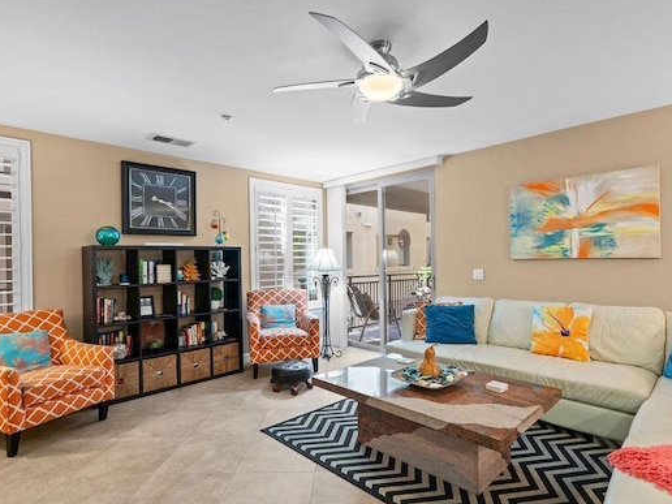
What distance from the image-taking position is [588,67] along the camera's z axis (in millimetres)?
2416

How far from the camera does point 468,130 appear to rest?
144 inches

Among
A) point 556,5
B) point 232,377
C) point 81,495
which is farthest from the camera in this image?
point 232,377

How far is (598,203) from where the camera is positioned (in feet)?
10.9

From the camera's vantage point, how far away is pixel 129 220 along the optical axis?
426 centimetres

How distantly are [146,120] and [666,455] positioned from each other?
4129mm

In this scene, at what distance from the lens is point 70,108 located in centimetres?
325

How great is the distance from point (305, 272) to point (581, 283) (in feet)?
11.5

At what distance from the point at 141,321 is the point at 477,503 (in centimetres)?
343

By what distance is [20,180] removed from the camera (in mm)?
3681

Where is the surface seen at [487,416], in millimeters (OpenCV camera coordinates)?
(811, 876, 1996)

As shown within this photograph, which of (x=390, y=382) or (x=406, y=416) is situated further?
(x=390, y=382)

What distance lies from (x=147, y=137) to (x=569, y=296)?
436 cm

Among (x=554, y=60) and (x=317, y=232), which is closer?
(x=554, y=60)

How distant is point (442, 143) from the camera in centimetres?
406

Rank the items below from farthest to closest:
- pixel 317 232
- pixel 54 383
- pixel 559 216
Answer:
pixel 317 232 → pixel 559 216 → pixel 54 383

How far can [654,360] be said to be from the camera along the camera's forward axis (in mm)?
2779

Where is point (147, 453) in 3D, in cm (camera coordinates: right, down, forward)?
(-131, 141, 277)

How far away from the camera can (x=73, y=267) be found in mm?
3962

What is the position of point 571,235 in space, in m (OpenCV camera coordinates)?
(2.21, -0.16, 3.51)

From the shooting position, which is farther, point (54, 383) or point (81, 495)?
point (54, 383)

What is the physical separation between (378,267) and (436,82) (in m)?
3.04

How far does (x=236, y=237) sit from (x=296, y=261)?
930 mm
